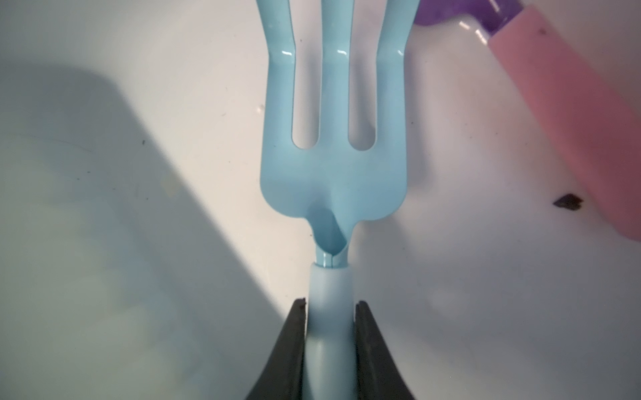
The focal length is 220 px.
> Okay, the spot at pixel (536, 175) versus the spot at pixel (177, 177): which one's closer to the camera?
spot at pixel (536, 175)
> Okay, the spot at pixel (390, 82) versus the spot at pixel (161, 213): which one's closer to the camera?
spot at pixel (390, 82)
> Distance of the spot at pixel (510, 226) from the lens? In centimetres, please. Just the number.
10.7
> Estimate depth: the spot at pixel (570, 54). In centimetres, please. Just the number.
9.6
